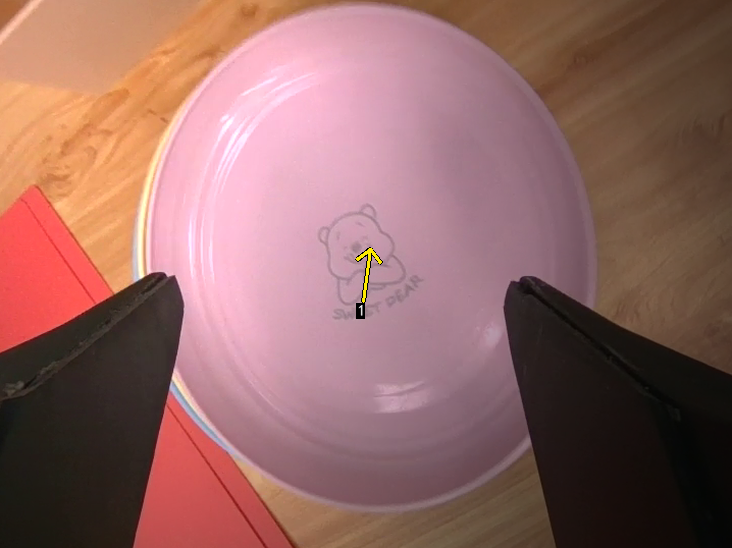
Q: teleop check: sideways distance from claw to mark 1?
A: right 0.015 m
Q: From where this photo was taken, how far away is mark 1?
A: 0.308 m
